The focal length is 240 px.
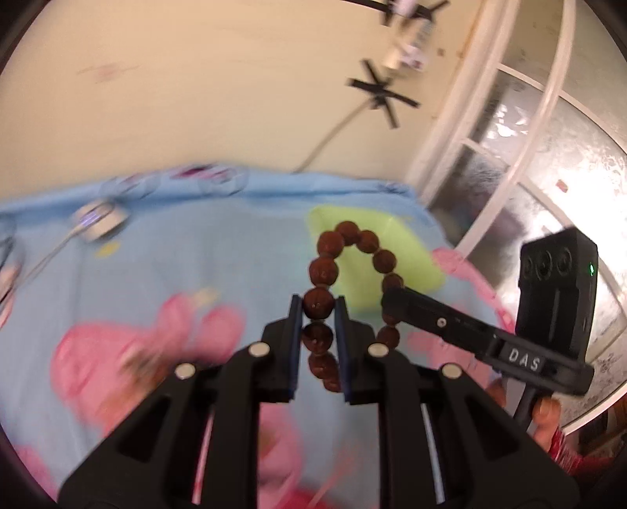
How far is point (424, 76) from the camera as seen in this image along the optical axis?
42.8 cm

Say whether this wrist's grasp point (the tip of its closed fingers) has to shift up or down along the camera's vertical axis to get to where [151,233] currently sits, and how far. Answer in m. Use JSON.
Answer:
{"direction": "up", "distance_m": 0.055}

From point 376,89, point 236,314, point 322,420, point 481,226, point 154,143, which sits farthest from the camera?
point 481,226

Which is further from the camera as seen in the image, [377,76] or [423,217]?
[423,217]

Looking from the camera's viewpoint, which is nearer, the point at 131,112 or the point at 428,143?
the point at 131,112

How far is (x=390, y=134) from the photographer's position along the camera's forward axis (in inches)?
20.41

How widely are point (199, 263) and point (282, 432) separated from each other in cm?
21.0

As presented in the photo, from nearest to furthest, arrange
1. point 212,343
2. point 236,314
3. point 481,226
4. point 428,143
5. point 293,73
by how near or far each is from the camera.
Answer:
point 212,343
point 236,314
point 293,73
point 481,226
point 428,143

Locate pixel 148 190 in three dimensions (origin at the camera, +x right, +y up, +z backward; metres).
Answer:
(-0.240, 0.084, -0.278)

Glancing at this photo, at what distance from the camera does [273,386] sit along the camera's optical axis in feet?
0.21

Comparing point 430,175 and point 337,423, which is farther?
point 430,175

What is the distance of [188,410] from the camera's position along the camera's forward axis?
5.0 centimetres

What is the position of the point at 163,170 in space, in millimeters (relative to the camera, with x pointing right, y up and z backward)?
(-235, 121, -307)

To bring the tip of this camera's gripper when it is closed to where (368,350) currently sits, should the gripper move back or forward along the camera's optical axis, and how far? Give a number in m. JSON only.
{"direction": "back", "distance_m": 0.053}

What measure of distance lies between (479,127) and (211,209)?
0.70m

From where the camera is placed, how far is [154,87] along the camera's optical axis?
0.21 metres

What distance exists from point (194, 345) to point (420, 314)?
0.20 m

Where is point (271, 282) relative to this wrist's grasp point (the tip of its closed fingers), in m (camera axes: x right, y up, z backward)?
(-0.053, -0.005, -0.157)

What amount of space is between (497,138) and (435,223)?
0.31 meters

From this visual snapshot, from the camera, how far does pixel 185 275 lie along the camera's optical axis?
0.25 m

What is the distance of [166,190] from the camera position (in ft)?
0.97

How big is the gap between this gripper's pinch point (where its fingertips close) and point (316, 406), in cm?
12.5

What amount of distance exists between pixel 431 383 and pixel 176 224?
341mm

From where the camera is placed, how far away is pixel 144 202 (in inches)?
11.04

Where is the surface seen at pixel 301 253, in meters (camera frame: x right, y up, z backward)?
(-0.021, -0.006, -0.343)

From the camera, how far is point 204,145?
12.67 inches

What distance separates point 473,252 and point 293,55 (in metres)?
0.63
